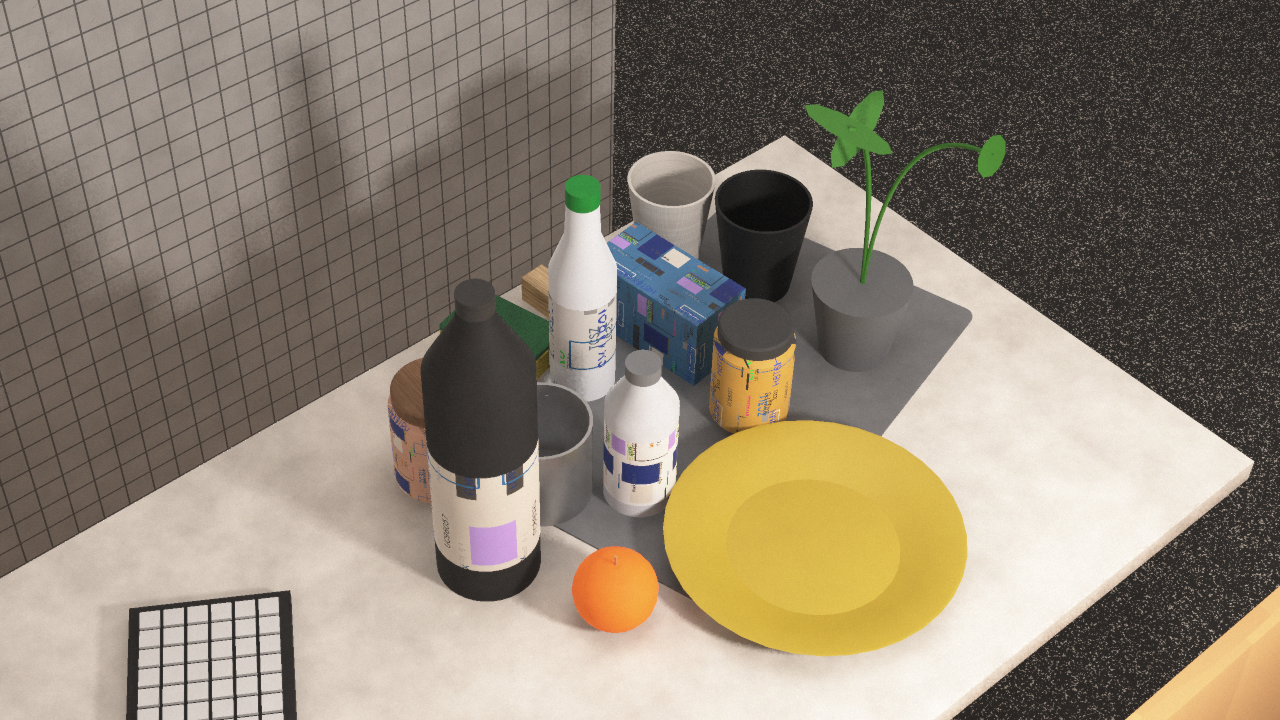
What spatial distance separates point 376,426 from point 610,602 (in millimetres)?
320

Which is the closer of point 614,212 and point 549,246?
point 549,246

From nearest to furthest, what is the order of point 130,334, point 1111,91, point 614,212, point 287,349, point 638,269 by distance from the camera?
point 638,269 → point 130,334 → point 287,349 → point 614,212 → point 1111,91

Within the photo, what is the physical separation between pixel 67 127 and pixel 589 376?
1.732ft

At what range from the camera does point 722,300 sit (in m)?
1.758

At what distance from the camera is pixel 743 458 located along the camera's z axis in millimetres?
1710

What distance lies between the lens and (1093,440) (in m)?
1.756

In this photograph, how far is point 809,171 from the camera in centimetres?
201.3

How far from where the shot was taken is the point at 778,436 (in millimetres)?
1724

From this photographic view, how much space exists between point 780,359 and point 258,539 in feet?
1.549

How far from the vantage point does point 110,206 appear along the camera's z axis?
1.862 m

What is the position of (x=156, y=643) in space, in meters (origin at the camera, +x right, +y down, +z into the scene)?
(-0.386, 0.227, 1.557)

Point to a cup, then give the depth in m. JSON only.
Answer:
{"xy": [762, 211], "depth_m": 1.874}

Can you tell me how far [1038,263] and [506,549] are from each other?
175.1 centimetres

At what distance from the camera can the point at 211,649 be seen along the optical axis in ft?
5.110

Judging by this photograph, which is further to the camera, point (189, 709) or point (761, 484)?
point (761, 484)

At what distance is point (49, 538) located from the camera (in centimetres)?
206.4

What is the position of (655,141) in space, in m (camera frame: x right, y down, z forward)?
(0.026, -0.373, 3.322)
